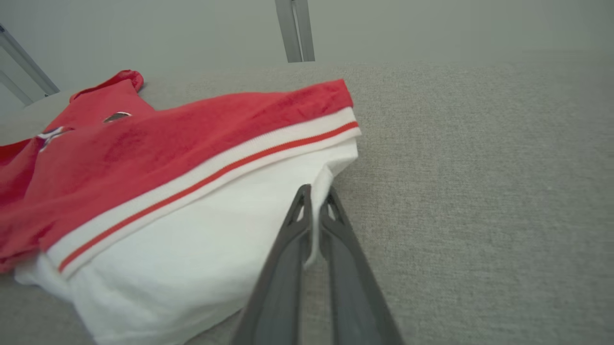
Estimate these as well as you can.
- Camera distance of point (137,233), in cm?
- 11 centimetres.
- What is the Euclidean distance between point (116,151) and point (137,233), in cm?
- 6 centimetres.
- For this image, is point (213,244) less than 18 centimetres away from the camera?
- Yes.
